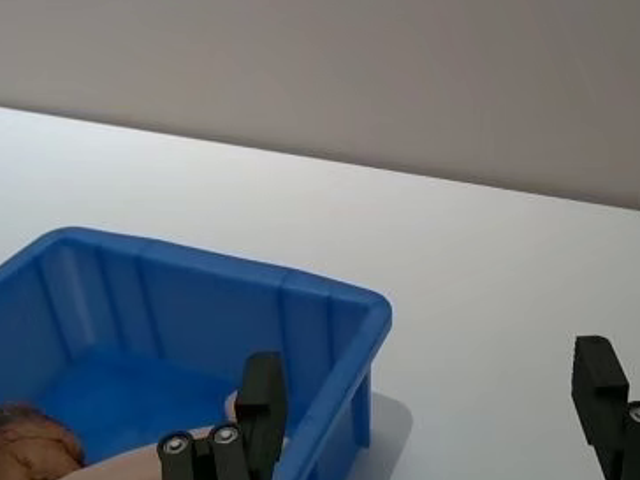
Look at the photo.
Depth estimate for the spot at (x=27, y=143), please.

Approximately 59.1 cm

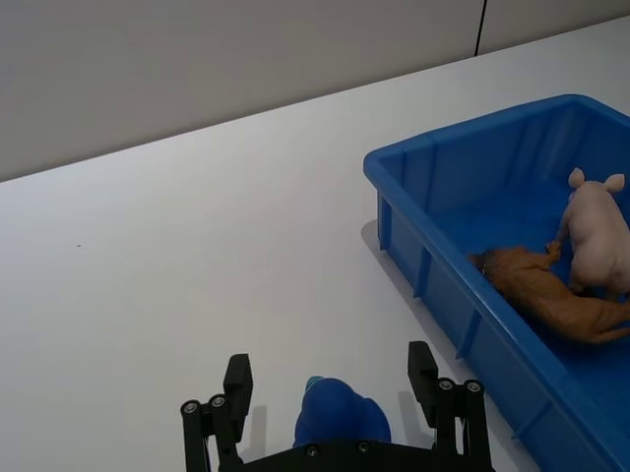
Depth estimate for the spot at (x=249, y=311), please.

Approximately 25.7 cm

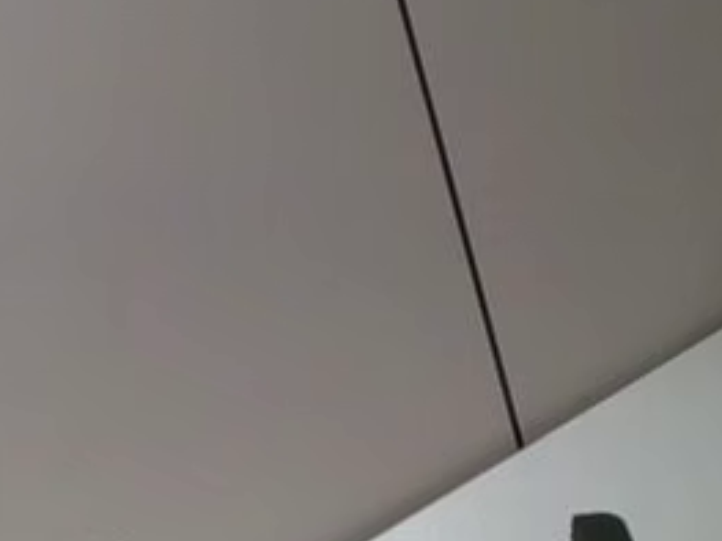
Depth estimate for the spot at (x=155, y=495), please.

Approximately 51.2 cm

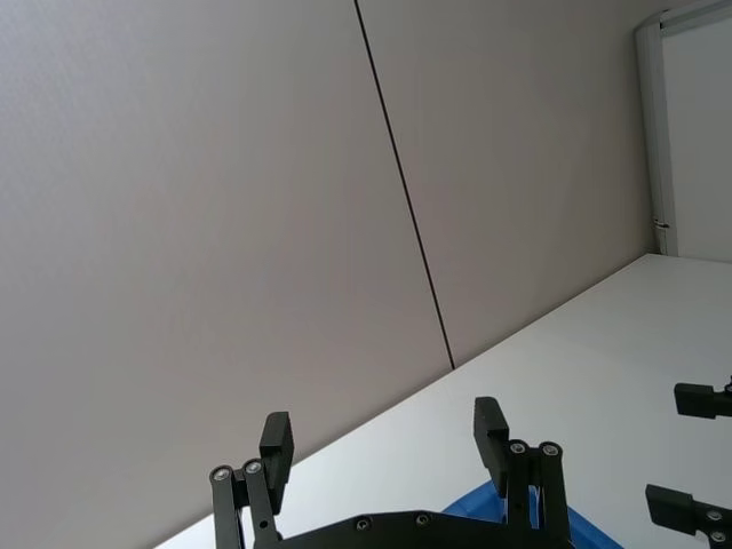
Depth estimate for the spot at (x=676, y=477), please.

Approximately 37.4 cm

